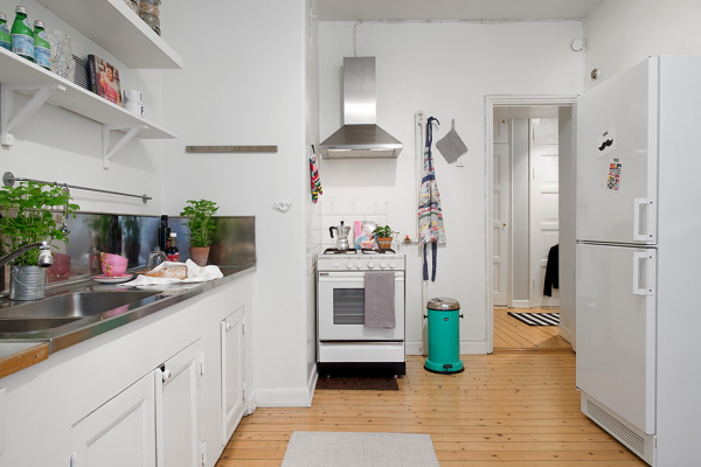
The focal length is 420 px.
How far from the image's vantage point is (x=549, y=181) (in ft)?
18.2

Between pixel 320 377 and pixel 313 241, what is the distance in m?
1.03

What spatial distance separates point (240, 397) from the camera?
7.36 ft

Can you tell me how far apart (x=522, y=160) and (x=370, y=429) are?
4416mm

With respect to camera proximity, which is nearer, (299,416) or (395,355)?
(299,416)

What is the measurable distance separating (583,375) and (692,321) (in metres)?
0.72

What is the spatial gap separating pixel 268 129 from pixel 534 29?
8.78ft

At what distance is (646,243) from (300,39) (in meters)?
2.18

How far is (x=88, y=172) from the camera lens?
1884 mm

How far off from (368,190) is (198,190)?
1570 millimetres

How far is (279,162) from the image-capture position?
259 centimetres

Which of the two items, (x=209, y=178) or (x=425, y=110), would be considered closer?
(x=209, y=178)

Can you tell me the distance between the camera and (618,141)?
2.10 meters

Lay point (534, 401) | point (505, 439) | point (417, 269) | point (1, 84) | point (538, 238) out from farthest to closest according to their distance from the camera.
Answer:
point (538, 238) > point (417, 269) > point (534, 401) > point (505, 439) > point (1, 84)

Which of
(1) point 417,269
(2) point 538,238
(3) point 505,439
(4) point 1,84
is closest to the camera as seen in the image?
(4) point 1,84

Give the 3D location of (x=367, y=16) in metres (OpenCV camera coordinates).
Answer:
(0.15, -1.88, 3.60)

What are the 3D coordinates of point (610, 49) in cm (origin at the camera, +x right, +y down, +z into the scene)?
(208, -147, 332)

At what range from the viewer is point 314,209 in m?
3.22

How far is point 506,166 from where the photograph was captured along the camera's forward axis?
5.60 m

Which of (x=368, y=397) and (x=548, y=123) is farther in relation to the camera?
(x=548, y=123)

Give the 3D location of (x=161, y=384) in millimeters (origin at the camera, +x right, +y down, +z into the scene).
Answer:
(-599, 481, 1318)

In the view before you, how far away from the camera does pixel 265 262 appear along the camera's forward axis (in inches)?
102

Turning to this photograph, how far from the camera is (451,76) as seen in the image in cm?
368
